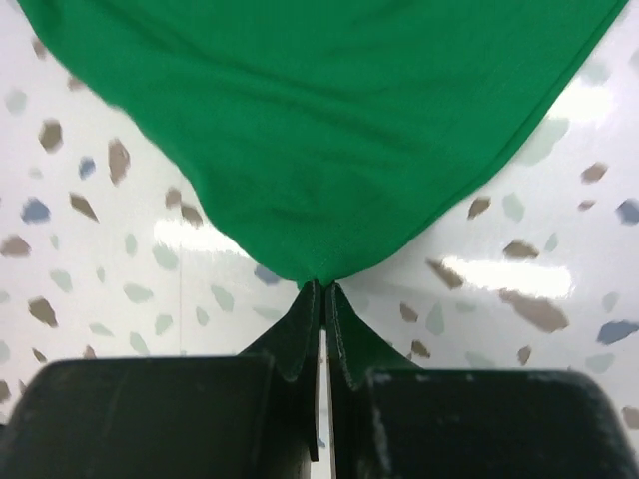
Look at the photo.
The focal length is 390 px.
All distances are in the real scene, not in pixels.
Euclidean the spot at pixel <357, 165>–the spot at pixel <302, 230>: 3.6 cm.
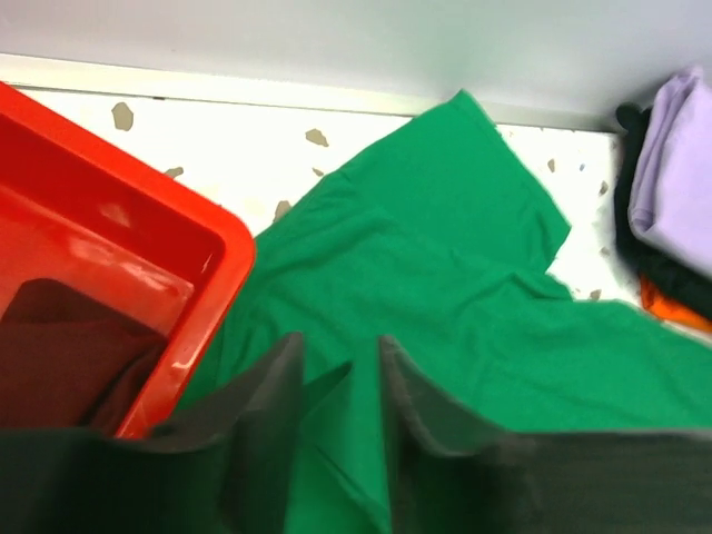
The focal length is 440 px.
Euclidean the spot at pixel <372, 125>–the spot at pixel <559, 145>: 21.7 cm.
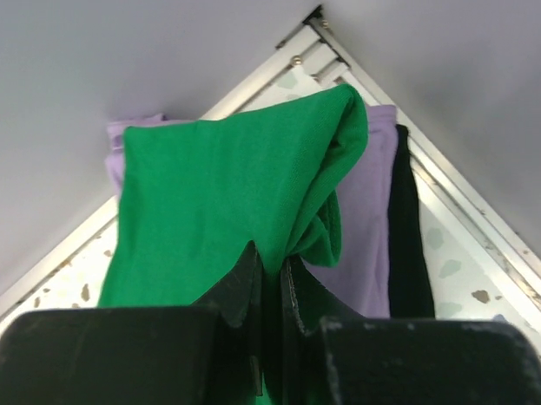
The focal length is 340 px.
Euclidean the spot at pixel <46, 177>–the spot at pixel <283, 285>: 30.0 cm.
